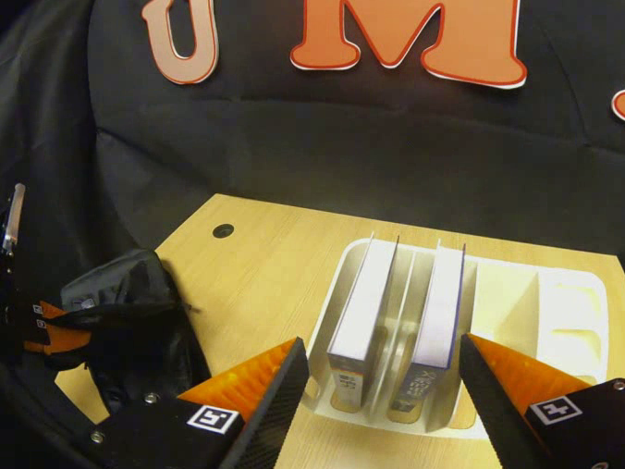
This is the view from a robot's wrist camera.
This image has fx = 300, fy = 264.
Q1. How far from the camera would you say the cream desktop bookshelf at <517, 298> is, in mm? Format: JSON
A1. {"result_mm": 327}

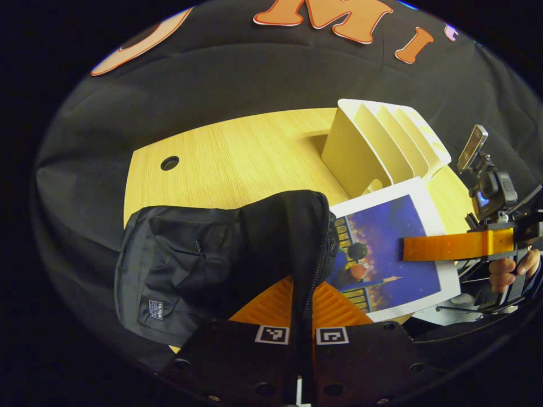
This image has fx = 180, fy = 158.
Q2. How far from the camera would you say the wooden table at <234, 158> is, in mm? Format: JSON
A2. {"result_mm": 447}

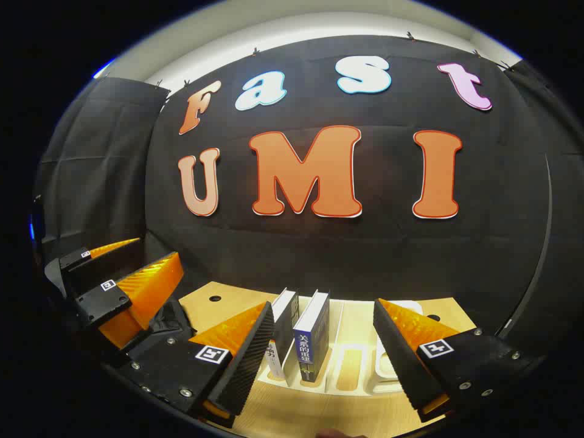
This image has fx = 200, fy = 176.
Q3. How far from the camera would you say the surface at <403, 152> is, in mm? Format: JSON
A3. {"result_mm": 472}

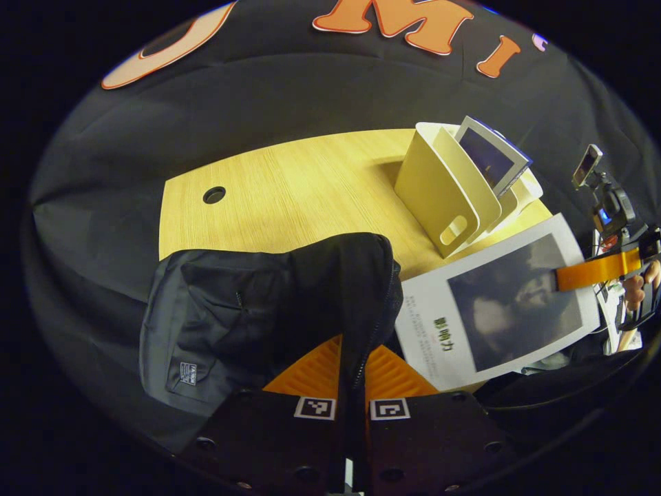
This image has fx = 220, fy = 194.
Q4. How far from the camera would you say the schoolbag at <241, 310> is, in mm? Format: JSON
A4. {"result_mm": 281}

